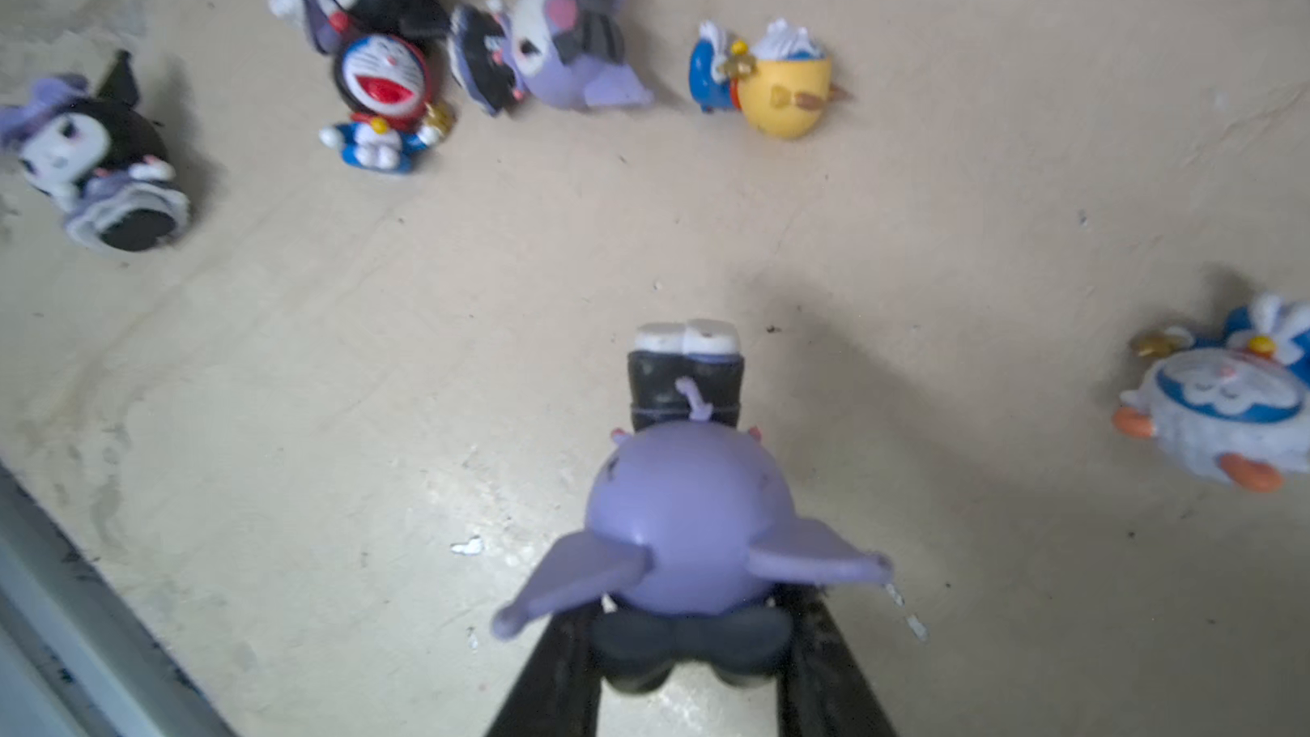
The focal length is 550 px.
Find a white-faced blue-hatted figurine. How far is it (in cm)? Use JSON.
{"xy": [1224, 398], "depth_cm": 12.4}
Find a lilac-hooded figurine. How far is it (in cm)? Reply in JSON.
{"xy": [544, 47], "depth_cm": 16.2}
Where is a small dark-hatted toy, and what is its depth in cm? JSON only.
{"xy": [91, 151], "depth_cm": 18.2}
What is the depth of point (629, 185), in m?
0.183
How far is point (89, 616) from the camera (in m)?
0.182
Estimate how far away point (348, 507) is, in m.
0.174
